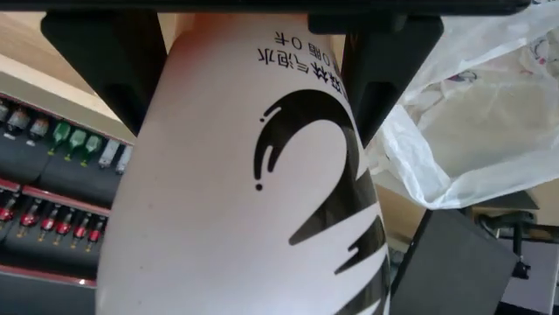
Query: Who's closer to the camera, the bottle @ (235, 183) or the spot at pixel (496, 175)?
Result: bottle @ (235, 183)
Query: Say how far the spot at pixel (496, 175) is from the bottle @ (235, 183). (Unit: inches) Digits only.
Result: 17.8
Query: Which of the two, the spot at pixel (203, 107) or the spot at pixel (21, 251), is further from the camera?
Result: spot at pixel (21, 251)
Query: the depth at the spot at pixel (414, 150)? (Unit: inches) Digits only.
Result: 15.0
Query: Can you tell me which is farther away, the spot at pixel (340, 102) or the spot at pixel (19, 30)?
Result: spot at pixel (19, 30)
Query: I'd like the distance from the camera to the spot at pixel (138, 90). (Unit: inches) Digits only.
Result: 3.2
